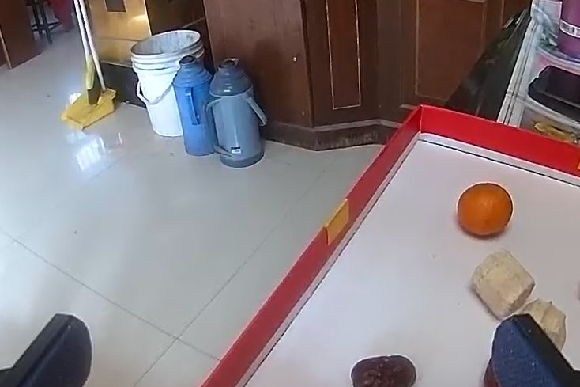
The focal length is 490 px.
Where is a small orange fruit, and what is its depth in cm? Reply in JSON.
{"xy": [483, 212], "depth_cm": 24.7}
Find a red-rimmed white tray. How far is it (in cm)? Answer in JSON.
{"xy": [382, 280], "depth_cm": 24.1}
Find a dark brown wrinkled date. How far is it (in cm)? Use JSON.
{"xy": [386, 377], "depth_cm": 18.1}
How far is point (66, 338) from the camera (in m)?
0.09
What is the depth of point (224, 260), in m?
1.35
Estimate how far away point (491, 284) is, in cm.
20.8
